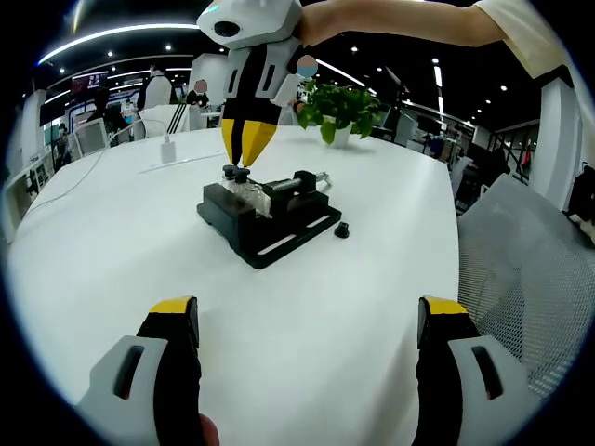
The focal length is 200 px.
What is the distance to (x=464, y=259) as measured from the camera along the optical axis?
23.2cm

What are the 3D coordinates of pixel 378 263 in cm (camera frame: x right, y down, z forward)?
(8.0, 5.1, 19.9)

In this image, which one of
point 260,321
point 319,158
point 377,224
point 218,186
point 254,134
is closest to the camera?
point 260,321

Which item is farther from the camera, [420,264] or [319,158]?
[319,158]

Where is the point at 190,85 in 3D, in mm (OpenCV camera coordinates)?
(-3060, -3474, 3727)

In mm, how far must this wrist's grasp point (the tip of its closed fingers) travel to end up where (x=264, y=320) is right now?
39

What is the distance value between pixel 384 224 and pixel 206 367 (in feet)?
0.904

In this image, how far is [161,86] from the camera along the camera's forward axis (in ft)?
4.181

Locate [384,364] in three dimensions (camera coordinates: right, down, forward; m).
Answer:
(0.056, 0.105, 0.101)

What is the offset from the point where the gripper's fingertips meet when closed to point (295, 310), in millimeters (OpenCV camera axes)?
(-11, 14, 23)

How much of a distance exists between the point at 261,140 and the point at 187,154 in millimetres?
426

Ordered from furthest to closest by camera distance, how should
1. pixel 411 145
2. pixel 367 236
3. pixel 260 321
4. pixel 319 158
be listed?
pixel 411 145 > pixel 319 158 > pixel 367 236 > pixel 260 321

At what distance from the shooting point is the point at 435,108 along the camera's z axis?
3888mm

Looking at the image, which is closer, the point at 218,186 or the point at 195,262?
the point at 195,262

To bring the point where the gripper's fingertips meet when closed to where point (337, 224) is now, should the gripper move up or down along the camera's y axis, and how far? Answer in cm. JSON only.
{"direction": "up", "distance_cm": 4.8}

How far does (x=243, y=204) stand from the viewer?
0.175 meters

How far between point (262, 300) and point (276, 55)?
207 mm

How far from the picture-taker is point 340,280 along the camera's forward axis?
0.172 m

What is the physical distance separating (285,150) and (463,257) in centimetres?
56.6

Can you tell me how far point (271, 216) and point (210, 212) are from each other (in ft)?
0.226

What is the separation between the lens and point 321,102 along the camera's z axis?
67.8cm

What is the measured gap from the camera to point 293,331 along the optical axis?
0.123 meters

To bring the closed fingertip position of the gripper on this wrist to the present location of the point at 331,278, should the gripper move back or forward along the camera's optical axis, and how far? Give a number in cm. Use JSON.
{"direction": "forward", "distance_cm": 5.8}

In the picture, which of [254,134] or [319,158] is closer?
[254,134]

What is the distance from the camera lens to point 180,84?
3.769m

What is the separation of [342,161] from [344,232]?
40.9cm

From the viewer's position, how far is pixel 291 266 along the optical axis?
180 millimetres
